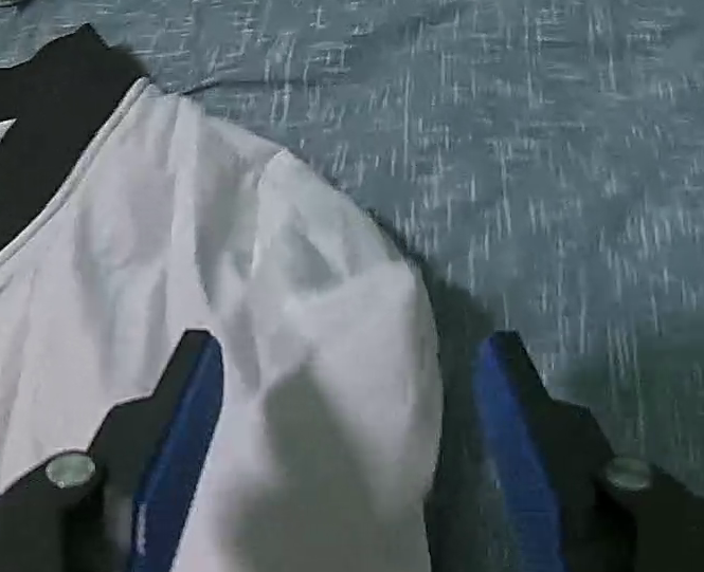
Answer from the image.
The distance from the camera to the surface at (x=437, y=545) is twenty centimetres.
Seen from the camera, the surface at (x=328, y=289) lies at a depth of twenty centimetres.
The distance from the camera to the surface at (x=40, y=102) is twenty-four centimetres.
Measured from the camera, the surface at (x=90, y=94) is twenty-four centimetres away.
